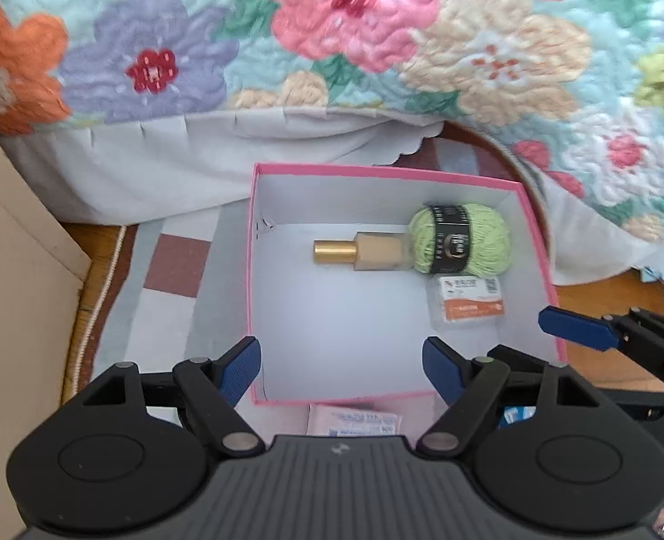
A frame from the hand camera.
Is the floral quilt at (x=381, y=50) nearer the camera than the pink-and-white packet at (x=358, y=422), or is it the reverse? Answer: The floral quilt, I think.
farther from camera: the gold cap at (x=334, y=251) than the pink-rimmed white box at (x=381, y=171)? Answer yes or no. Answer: Yes.
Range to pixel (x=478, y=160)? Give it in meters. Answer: It's 0.377 meters away.
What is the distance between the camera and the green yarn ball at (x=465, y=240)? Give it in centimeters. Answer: I'd estimate 33.9 centimeters.
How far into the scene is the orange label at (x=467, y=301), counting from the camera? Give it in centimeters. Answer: Depth: 35.7 centimeters.
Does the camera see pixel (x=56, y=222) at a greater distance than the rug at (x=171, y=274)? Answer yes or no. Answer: No.
